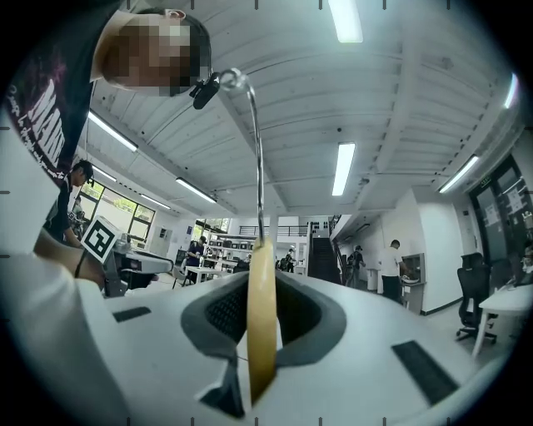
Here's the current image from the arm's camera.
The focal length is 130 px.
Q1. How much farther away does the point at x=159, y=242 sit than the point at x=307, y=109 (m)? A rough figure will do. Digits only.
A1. 3.1

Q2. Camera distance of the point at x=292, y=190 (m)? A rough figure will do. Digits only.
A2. 2.9

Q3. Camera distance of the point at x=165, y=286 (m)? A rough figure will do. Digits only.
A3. 2.6

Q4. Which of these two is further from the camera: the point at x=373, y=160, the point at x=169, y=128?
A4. point at x=373, y=160

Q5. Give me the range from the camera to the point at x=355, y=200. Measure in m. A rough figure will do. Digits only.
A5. 3.0

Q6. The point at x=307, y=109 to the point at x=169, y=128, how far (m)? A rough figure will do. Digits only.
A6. 2.0

